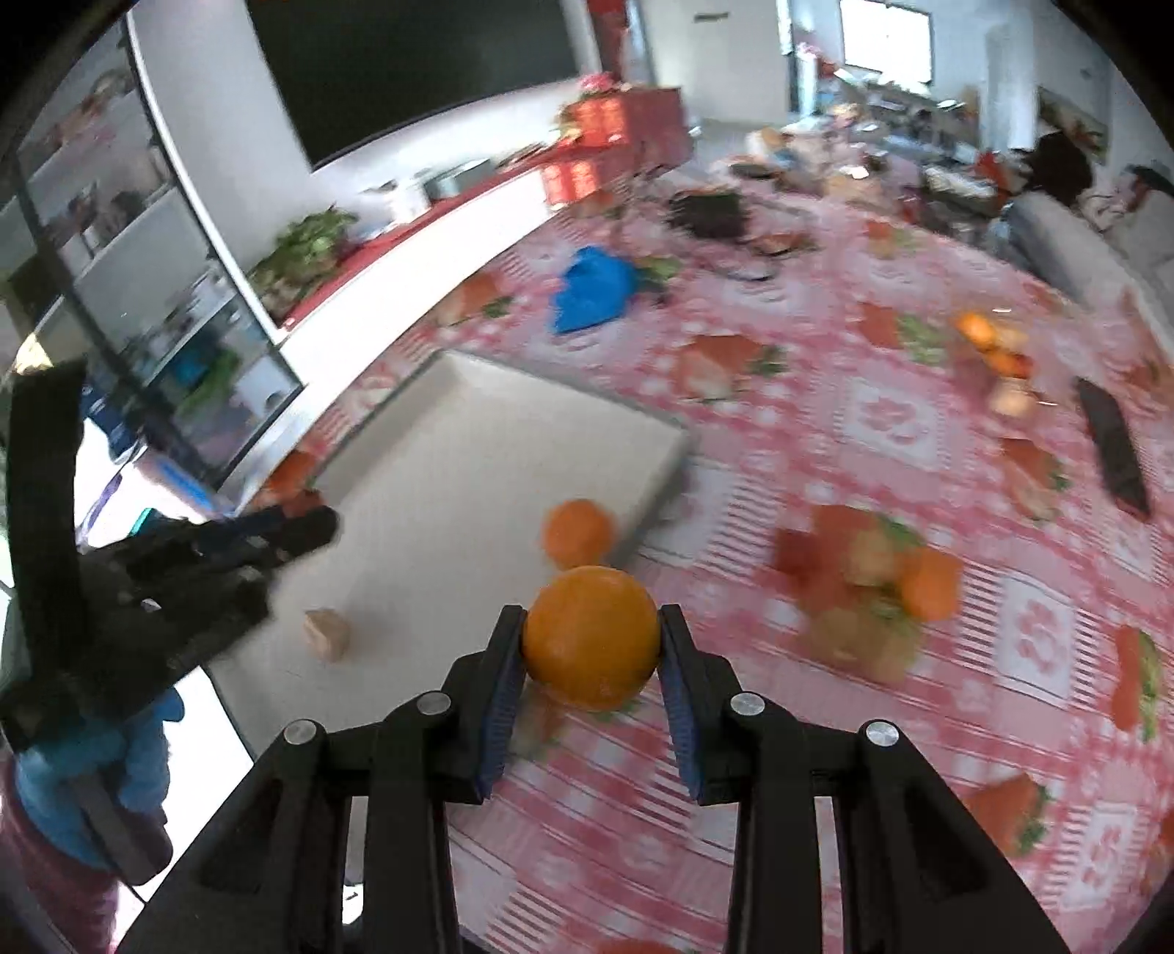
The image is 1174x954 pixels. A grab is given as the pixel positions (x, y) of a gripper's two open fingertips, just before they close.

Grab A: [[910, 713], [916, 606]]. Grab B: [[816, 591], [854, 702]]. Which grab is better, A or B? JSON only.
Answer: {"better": "B", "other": "slips"}

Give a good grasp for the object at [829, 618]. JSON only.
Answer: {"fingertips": [[861, 691], [865, 608]]}

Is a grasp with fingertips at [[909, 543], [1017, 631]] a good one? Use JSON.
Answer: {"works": false, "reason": "slips"}

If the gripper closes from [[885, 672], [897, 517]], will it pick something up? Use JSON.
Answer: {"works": false, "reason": "blocked"}

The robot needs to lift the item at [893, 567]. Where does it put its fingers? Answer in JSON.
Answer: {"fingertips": [[830, 539], [954, 638]]}

